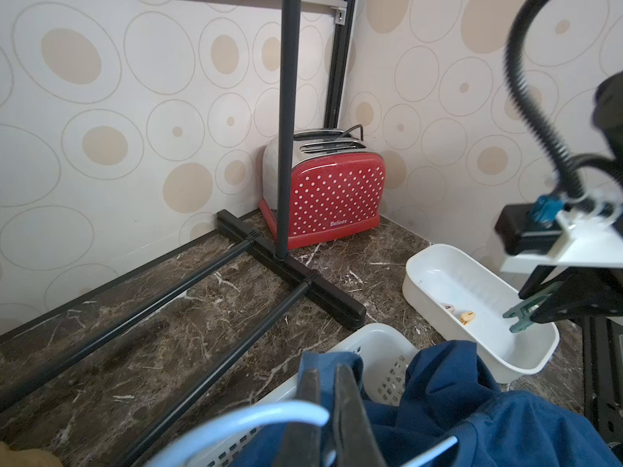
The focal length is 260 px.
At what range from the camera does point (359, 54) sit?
0.66 metres

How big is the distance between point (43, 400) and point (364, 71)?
828mm

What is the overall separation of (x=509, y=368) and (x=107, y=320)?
0.62 metres

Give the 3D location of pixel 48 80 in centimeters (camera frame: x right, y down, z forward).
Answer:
(-33.2, -18.2, 34.9)

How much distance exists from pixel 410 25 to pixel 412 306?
565 millimetres

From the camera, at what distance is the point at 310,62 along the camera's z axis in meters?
0.64

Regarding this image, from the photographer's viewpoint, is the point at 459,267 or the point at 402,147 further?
the point at 402,147

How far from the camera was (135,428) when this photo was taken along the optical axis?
1.100ft

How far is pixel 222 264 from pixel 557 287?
0.49 metres

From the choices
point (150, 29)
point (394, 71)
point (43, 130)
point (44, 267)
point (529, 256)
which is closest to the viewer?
point (529, 256)

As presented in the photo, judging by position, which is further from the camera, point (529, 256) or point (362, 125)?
point (362, 125)

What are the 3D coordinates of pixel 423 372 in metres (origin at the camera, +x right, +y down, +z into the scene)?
(0.127, 0.146, 0.288)

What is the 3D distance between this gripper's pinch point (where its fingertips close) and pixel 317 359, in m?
0.20

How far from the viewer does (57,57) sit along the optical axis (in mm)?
344

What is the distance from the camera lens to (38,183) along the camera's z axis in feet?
1.27

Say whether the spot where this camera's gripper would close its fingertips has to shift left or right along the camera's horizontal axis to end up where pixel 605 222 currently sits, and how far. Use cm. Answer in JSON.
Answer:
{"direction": "right", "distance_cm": 20.8}

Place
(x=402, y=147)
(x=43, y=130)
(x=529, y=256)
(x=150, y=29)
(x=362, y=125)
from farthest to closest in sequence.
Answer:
(x=362, y=125) → (x=402, y=147) → (x=150, y=29) → (x=43, y=130) → (x=529, y=256)

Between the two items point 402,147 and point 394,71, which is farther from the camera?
point 402,147

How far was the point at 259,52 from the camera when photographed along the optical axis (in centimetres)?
53.7

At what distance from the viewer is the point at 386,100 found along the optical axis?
0.66 m

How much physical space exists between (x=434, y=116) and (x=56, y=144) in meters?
0.69

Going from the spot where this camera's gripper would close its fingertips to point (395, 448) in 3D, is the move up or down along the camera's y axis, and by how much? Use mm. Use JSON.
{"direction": "down", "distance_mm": 127}

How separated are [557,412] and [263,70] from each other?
65.8 cm

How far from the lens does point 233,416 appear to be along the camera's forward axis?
6.4 centimetres

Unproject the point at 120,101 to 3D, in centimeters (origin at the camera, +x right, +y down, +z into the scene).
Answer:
(-28.8, -18.7, 41.1)

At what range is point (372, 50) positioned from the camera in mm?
639

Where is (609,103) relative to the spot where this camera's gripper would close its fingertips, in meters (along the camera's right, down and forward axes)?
(0.197, -0.133, 0.071)
